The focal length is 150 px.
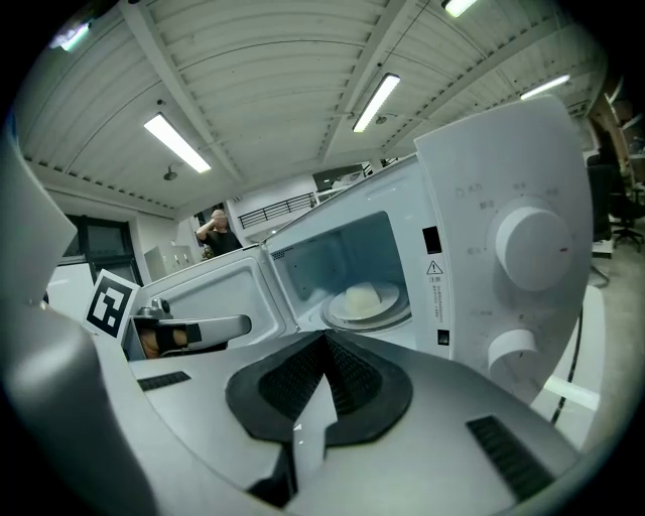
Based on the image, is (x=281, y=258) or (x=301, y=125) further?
(x=301, y=125)

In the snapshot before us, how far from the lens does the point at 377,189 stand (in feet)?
0.42

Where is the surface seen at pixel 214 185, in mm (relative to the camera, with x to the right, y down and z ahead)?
(-2387, -1526, 2696)

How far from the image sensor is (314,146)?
284.5 cm

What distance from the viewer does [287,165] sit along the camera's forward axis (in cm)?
321.2

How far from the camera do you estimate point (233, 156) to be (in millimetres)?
2175

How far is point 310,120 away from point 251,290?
2886 mm

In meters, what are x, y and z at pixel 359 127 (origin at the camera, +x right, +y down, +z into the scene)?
(0.562, -2.116, 2.028)

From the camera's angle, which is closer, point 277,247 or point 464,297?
point 464,297

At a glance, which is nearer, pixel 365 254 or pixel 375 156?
pixel 365 254

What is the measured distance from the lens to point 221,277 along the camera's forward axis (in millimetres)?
278

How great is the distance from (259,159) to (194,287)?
10.667 ft

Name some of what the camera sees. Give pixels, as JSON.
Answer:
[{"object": "glass turntable", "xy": [368, 308]}]

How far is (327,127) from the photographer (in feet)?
7.60

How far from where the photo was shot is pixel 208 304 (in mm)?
257

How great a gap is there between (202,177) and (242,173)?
2.773ft

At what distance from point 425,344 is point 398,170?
18.0 centimetres

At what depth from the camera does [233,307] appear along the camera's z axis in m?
0.29
